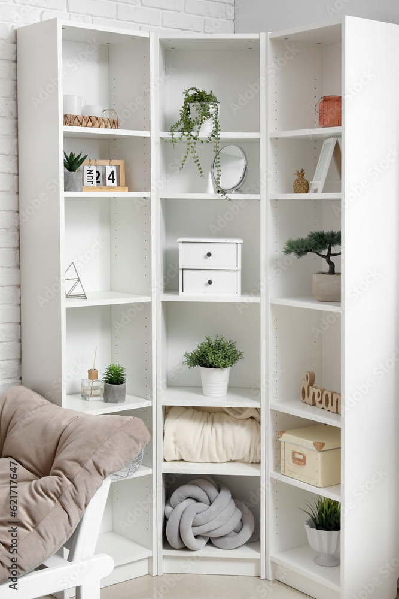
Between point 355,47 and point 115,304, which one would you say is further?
point 115,304

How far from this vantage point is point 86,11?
95.7 inches

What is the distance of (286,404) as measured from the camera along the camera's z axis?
2338 mm

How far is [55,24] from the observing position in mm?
2092

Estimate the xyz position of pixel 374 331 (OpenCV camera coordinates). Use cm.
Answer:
(63, 12, 212)

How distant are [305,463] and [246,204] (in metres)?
1.10

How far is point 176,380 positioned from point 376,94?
144cm

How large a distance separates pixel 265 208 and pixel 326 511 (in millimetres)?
1202

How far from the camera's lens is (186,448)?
2.40 metres

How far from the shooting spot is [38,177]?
2201 millimetres

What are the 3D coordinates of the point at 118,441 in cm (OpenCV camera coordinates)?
(-24, 41, 171)

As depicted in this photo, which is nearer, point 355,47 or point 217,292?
point 355,47

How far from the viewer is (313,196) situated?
2.15 m

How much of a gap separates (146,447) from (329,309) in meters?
0.93

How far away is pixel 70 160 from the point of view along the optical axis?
7.24ft

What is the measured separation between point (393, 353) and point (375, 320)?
0.51 ft

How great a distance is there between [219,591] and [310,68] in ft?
6.85

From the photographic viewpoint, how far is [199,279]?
7.88 feet

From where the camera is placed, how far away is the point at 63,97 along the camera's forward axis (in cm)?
224

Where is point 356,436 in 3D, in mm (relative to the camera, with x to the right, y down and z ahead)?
(560, 487, 2098)
